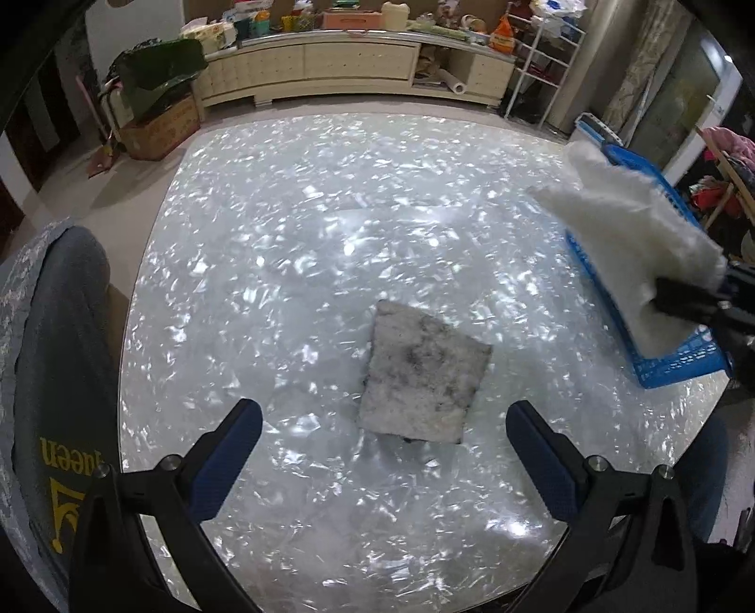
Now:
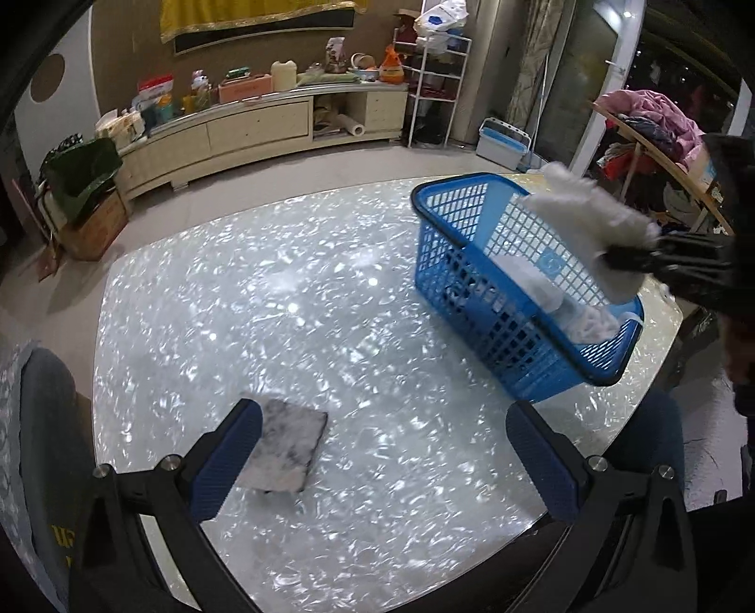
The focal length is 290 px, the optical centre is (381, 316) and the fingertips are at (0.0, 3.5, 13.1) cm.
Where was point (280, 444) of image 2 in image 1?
[437, 375]
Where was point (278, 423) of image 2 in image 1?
[436, 347]
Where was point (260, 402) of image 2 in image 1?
[411, 316]
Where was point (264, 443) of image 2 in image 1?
[415, 371]
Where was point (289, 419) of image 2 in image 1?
[450, 345]
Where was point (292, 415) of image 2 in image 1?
[452, 339]
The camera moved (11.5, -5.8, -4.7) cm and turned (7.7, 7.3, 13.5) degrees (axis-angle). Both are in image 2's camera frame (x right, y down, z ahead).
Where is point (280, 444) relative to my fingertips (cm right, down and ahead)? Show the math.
Match in image 1: (437, 375)
Lens distortion: too large to triangulate
Estimated depth ≈ 23.1 cm
Right of the camera ≈ -9.1 cm
Down from the camera ≈ 11.5 cm
From the fingertips = (right, down, depth) - fingertips = (-9.1, 11.5, 23.1) - (0.0, 3.5, 13.1) = (-9.1, 8.0, 10.0) cm
Between the fingers? no
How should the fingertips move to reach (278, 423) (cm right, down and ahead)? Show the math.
Match in image 1: (436, 347)
Lens distortion: too large to triangulate
Estimated depth ≈ 24.3 cm
Right of the camera ≈ -9.6 cm
Down from the camera ≈ 9.9 cm
From the fingertips = (right, down, depth) - fingertips = (-9.6, 9.9, 24.3) - (0.0, 3.5, 13.1) = (-9.6, 6.4, 11.2) cm
Between the fingers? no
